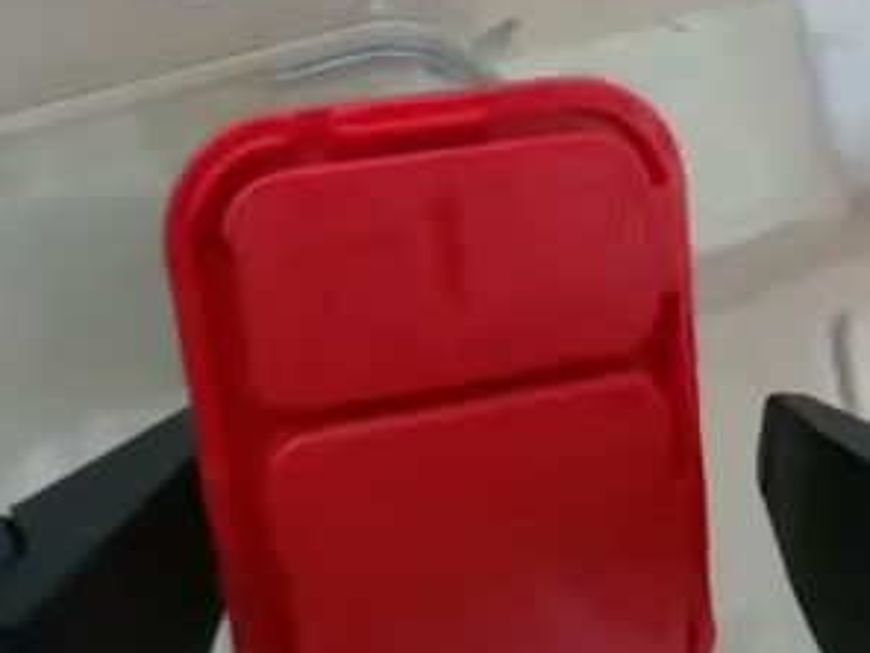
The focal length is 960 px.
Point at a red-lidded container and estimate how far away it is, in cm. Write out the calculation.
Pixel: (442, 419)
Opposite edges: (201, 468), (697, 403)
Apparent size = √((697 - 201)² + (468 - 403)²) = 500 px
Actual size ≈ 4.6 cm
Depth = focal length × actual size / apparent size = 960 × 4.6 / 500 = 8.8 cm
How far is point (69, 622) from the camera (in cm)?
6.5
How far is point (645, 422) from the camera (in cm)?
8.8
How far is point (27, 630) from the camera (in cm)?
5.9
